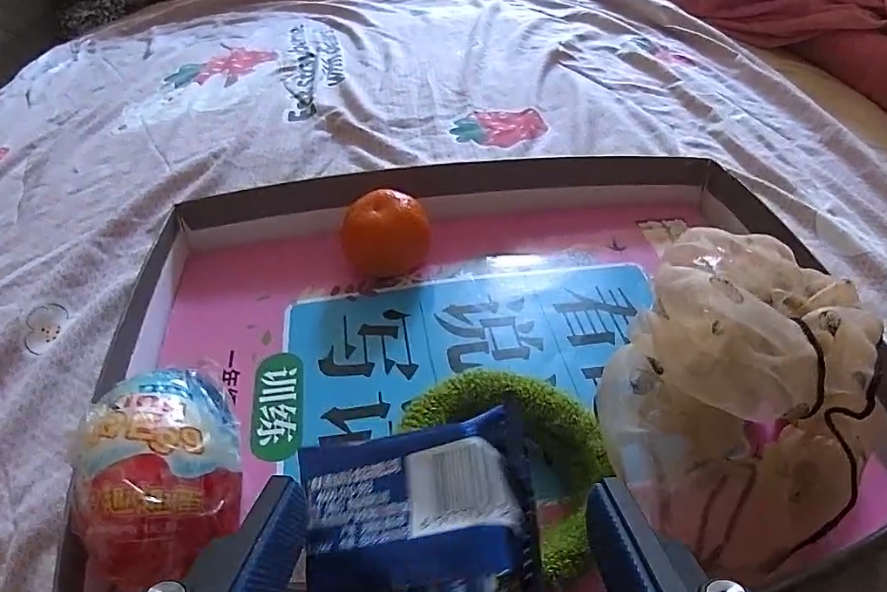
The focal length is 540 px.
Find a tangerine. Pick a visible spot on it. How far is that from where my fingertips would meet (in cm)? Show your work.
Where the fingertips would meet: at (450, 486), depth: about 13.1 cm
Tangerine: at (384, 234), depth: about 22.8 cm
Ahead = object depth - fingertip depth = 22.8 - 13.1 = 9.7 cm
Right of the fingertips: about -2.9 cm
Down from the fingertips: about -8.3 cm
Straight-line distance = sqrt(ahead^2 + right^2 + down^2) = sqrt(9.7^2 + (-2.9)^2 + (-8.3)^2) = 13.1 cm
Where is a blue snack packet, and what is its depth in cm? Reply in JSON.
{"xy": [423, 521], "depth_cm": 11.3}
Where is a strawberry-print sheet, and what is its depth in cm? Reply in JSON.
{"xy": [172, 92], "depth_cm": 40.4}
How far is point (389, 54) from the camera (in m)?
0.446
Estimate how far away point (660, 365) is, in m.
0.124
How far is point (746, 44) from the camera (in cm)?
59.8
